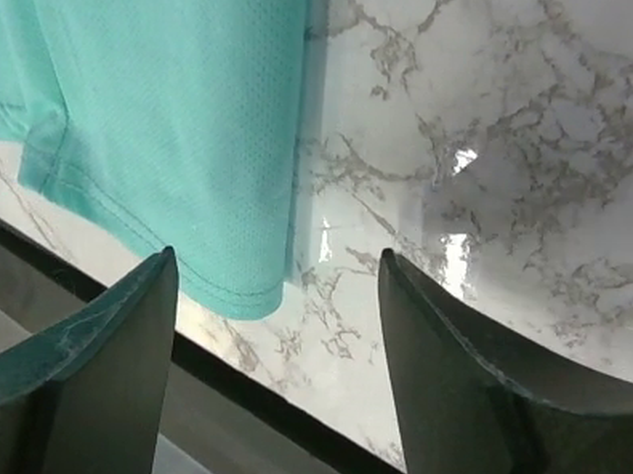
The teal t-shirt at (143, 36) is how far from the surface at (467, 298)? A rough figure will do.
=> Somewhere around 11 cm.
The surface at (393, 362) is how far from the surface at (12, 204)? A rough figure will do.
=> Somewhere around 27 cm.
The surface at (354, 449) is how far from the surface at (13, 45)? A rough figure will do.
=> Somewhere around 20 cm.
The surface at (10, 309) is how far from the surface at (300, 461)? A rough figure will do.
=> Somewhere around 30 cm.
